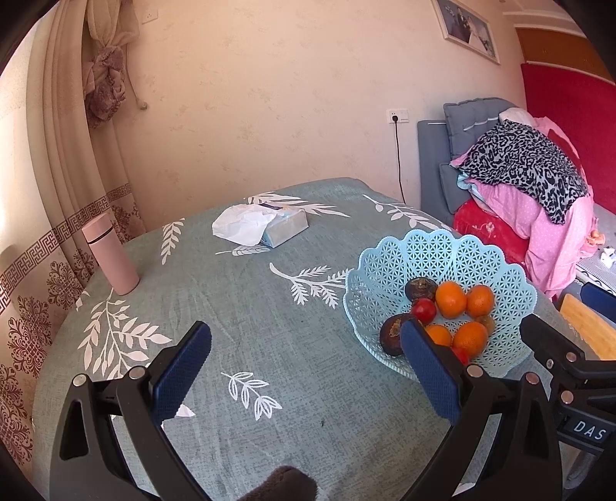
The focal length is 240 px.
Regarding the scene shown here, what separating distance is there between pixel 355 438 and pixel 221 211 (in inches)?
21.64

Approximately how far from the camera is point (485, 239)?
3.497 ft

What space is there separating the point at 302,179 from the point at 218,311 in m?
1.026

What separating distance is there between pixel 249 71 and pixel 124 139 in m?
0.685

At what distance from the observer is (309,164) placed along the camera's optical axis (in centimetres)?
118.8

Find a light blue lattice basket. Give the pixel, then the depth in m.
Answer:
[442, 254], 0.279 m

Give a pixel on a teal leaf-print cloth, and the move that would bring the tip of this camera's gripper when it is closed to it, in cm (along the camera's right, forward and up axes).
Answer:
(246, 308), offset (-7.9, 17.7, -3.8)

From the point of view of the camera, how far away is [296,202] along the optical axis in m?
0.571

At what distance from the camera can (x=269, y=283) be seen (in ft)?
1.128

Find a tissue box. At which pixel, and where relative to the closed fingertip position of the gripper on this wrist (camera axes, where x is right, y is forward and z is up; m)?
[285,229], offset (-0.035, 0.296, 0.079)

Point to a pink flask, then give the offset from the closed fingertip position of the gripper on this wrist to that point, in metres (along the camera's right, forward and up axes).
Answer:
(109,254), offset (-0.369, 0.205, 0.035)

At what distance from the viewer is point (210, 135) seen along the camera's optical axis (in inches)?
37.47

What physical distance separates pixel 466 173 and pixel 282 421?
152.2cm

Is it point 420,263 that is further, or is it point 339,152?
point 339,152

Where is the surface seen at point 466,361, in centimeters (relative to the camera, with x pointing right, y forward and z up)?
(13.7, 15.2, -9.1)

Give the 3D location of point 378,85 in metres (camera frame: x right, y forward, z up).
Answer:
(0.433, 1.091, 0.994)

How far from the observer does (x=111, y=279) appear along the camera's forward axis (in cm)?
35.4

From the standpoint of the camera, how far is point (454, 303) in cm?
21.1

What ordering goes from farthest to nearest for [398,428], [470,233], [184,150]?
[470,233] → [184,150] → [398,428]

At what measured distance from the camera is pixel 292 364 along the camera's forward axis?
226mm

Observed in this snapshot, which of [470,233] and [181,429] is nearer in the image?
[181,429]
